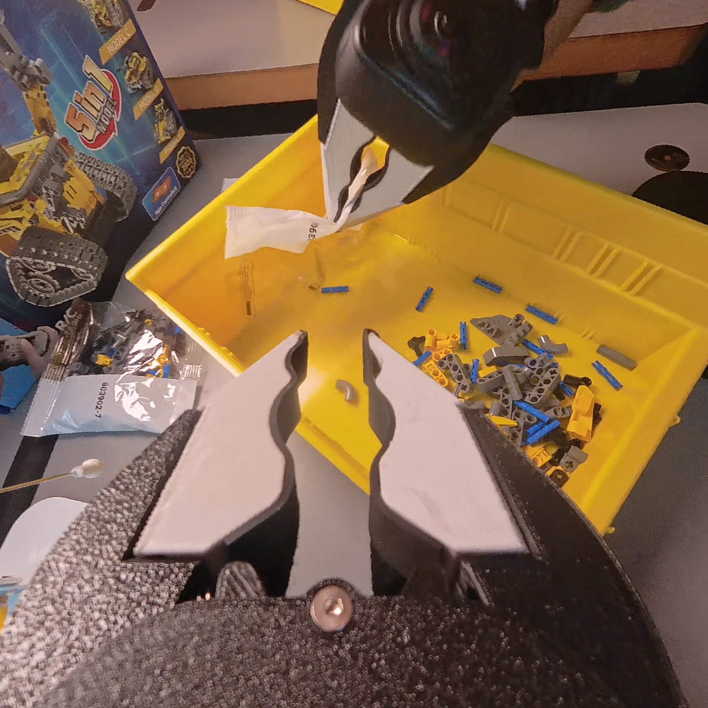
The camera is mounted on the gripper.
How far off is the surface at (x=9, y=452) from whoever took this picture? Give it in millimeters. Answer in JSON.

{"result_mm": 286}

Report the depth value at the surface at (x=130, y=241). Give it in millimeters. Answer in JSON.

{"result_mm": 363}

need distance the surface at (x=9, y=452) to the surface at (x=112, y=115)
Give it in millimeters. Answer in JSON.

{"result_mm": 291}

